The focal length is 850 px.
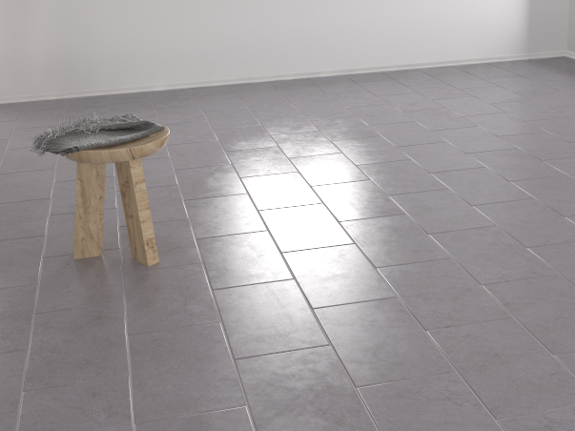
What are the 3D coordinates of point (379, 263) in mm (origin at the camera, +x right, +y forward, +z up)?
(343, 3172, -179)

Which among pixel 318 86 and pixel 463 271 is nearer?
pixel 463 271

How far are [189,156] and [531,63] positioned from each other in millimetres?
3412

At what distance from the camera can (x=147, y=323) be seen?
2804 mm

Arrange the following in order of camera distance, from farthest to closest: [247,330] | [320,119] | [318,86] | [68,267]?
1. [318,86]
2. [320,119]
3. [68,267]
4. [247,330]

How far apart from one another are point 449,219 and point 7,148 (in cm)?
275

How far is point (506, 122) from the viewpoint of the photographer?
16.5 ft

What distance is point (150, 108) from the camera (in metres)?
5.81

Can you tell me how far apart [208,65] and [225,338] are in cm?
402

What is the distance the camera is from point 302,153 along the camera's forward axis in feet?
15.1

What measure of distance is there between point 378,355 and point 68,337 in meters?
0.99

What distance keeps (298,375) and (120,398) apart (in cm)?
50

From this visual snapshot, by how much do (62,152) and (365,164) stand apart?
5.83 ft

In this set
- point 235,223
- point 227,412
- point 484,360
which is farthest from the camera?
point 235,223

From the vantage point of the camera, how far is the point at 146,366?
100 inches

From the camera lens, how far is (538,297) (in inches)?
112

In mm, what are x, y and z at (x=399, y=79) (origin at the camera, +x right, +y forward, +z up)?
(848, 6369, 1033)

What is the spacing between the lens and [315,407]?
2.30 metres

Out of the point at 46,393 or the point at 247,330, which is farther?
the point at 247,330

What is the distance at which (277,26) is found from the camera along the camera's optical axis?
21.0ft

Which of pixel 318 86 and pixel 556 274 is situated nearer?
pixel 556 274

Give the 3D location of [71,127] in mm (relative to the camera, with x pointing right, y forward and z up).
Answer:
(-826, 3240, 339)

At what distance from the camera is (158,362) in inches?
101
